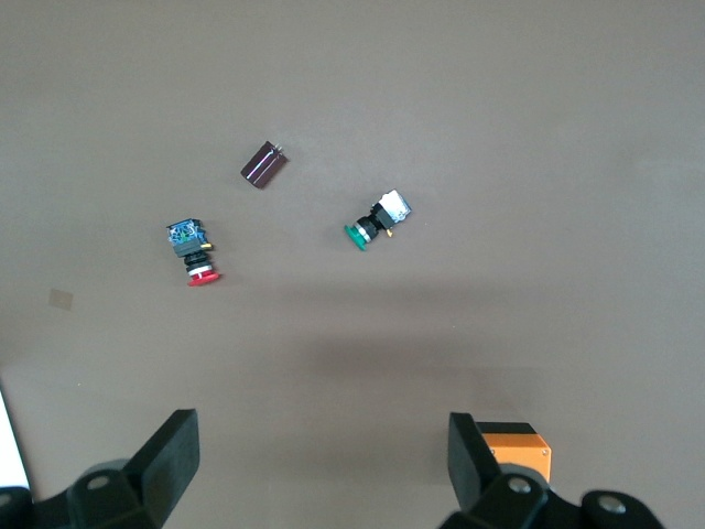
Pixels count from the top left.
> How much distance separates the camera from pixel (322, 93)? [cm]
About 51.5 centimeters from the camera.
> How far does the camera sit from pixel (652, 456)? [cm]
That's 55.9 centimeters.
> Which is nearer to the camera, would you say: pixel (556, 387) or pixel (165, 454)?
Pixel (165, 454), I think.
